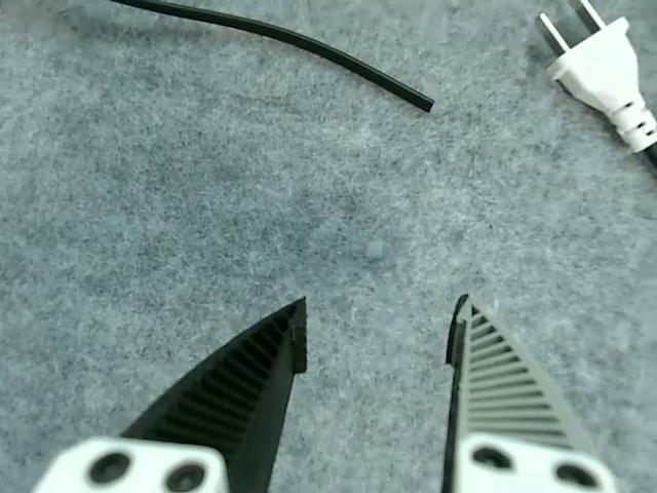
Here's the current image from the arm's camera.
Camera distance of the point at x=453, y=146? Reply in plain English.
From the lens, the point at x=453, y=146 is about 15.4 centimetres away.
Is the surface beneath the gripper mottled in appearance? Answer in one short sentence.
Yes, the surface looks mottled.
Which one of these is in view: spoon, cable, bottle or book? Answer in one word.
Cable
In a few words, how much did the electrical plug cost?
Can't tell from the photo
